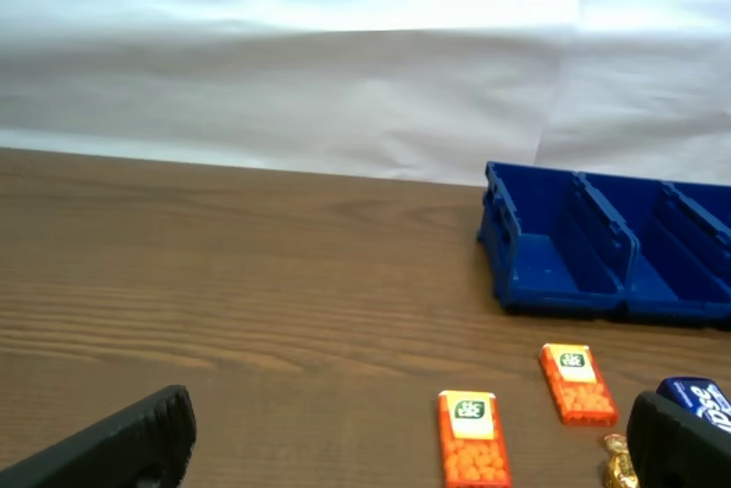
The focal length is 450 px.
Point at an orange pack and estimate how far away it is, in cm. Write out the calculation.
Pixel: (471, 435)
Opposite edges: (442, 446), (503, 440)
Size in pixels = sqrt((503 - 442)^2 + (446 - 440)^2) = 61 px
True size ≈ 3.8 cm
Depth = focal length * true size / size in pixels = 450 * 3.8 / 61 = 28.0 cm
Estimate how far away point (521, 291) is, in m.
0.37
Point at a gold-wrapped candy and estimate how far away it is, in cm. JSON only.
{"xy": [616, 472], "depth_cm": 26.6}
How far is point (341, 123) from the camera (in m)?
0.58
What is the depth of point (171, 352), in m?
0.32
